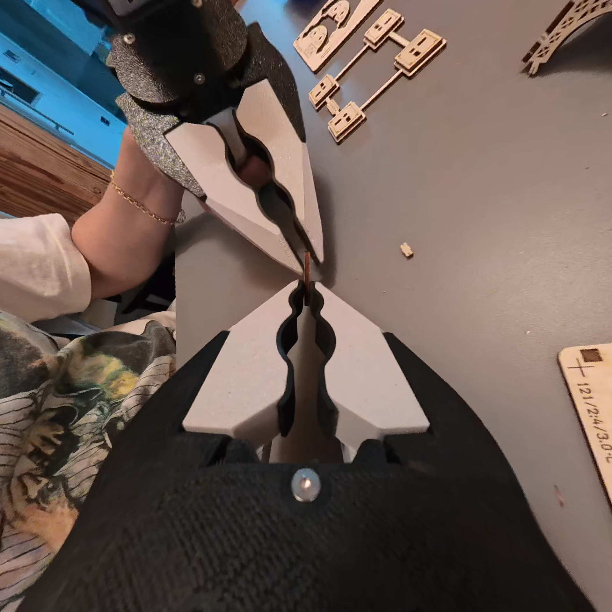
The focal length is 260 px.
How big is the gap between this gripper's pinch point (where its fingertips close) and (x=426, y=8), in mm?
218

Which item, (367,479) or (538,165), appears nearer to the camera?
(367,479)

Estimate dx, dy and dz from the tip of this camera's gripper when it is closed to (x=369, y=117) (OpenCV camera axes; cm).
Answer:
(4.6, -12.3, 3.4)

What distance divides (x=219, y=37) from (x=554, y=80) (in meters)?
0.17

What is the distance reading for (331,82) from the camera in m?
0.22

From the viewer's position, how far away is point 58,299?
295 millimetres

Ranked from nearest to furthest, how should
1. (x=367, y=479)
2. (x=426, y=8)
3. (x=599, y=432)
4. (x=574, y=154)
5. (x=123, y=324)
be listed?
(x=367, y=479) < (x=599, y=432) < (x=574, y=154) < (x=426, y=8) < (x=123, y=324)

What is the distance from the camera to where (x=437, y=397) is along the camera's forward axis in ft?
0.23

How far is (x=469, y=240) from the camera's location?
0.399 feet

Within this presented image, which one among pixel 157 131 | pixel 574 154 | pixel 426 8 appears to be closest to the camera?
pixel 574 154

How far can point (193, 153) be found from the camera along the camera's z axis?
13.7 centimetres

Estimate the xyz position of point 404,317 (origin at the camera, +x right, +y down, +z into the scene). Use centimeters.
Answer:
(4.9, 0.6, 12.9)

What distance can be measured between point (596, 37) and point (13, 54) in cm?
568.5

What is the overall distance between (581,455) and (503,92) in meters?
0.17

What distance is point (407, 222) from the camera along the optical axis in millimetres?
144

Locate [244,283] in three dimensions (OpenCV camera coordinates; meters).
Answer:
(-0.052, -0.019, 0.217)

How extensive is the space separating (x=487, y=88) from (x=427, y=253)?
0.319ft

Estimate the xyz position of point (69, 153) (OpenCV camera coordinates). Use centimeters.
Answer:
(-63.1, -40.8, 68.5)

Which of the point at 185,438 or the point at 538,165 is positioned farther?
the point at 538,165

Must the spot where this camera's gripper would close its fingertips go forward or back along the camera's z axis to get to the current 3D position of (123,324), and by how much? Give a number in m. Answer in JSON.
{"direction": "forward", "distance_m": 0.194}

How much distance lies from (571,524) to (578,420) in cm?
3.1

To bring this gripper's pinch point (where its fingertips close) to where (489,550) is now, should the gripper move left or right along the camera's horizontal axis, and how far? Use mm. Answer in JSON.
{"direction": "right", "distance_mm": 30}

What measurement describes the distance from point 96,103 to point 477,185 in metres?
5.85

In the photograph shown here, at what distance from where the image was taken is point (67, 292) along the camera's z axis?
0.30 metres

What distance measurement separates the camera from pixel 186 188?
0.14 m

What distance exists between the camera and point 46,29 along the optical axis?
11.085 feet

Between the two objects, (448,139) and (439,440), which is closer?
(439,440)
